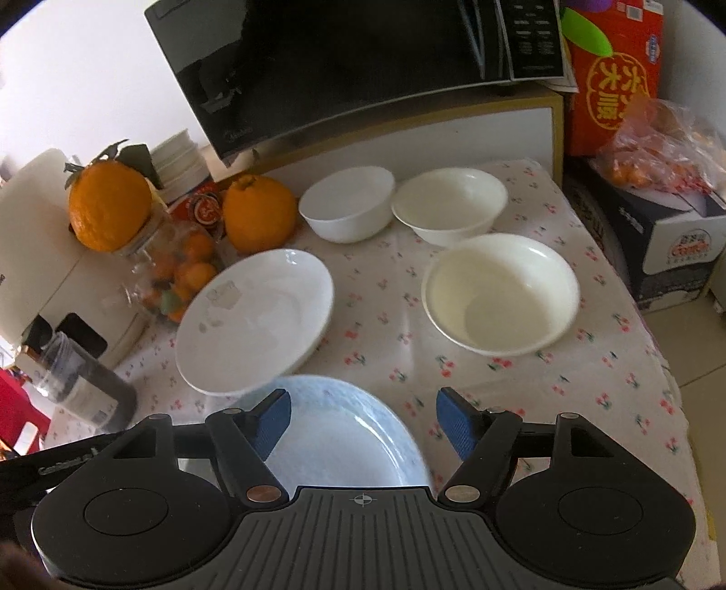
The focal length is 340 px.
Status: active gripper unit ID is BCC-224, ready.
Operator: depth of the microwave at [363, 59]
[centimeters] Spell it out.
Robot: twenty-nine centimetres
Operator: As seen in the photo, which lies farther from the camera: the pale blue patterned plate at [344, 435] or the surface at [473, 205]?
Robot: the surface at [473, 205]
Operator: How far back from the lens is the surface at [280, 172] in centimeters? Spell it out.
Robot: forty-three centimetres
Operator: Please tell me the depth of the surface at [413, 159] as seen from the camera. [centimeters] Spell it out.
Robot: forty-two centimetres
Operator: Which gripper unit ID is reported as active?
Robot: BCC-224
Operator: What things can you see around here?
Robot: I can see a microwave, bowls, plates, orange fruit, a clear jar, a printed tablecloth, a red box, a plastic bag and a black gripper.
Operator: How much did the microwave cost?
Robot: I can't tell the microwave's price from a photo.
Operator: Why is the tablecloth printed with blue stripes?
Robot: It isn't striped; it has small red prints.
